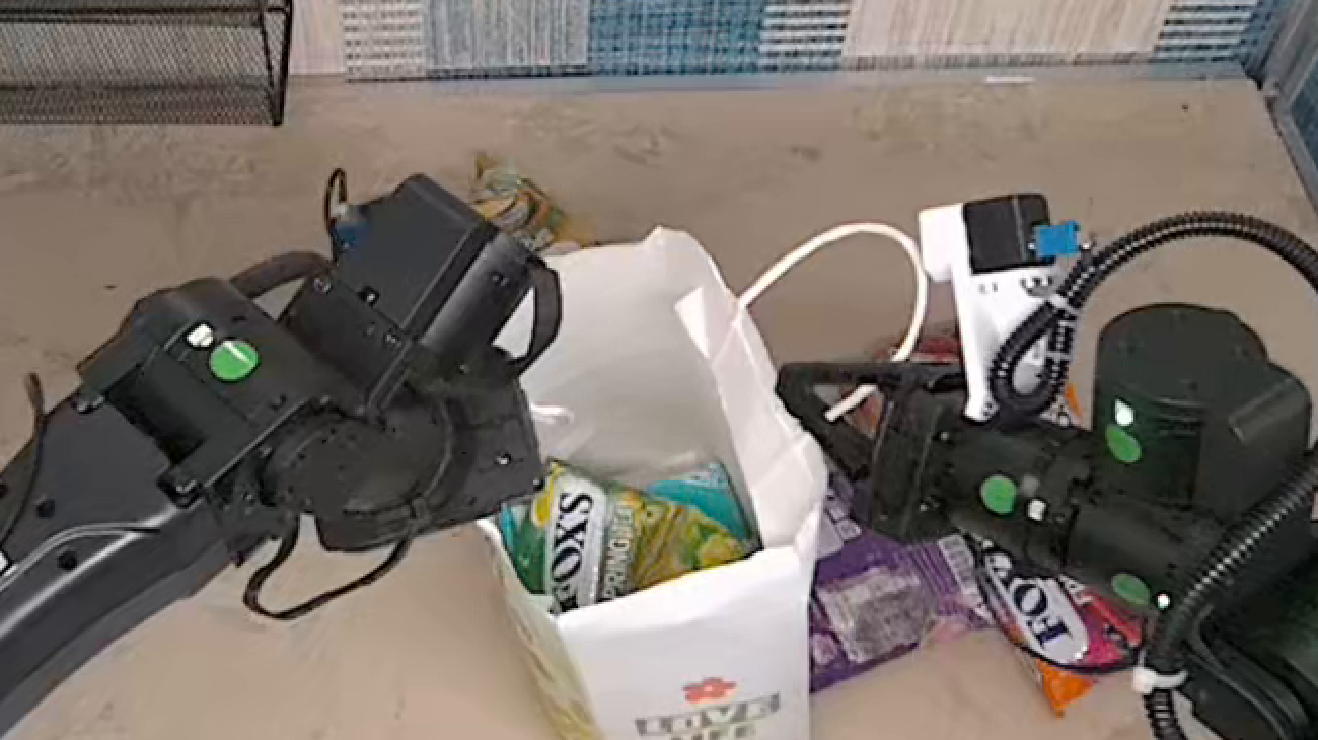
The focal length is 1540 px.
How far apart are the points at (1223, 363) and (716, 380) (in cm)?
28.5
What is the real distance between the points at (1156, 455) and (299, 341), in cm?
30.7
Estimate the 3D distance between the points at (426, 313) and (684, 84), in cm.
77.2
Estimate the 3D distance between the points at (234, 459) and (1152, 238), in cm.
38.7
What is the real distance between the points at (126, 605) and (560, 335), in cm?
19.1
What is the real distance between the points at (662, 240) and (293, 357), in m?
0.337
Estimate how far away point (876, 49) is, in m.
1.280
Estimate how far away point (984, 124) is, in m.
1.227
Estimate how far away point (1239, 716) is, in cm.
53.6
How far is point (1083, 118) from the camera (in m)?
1.232
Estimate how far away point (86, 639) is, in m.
0.475
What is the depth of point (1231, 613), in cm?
56.7
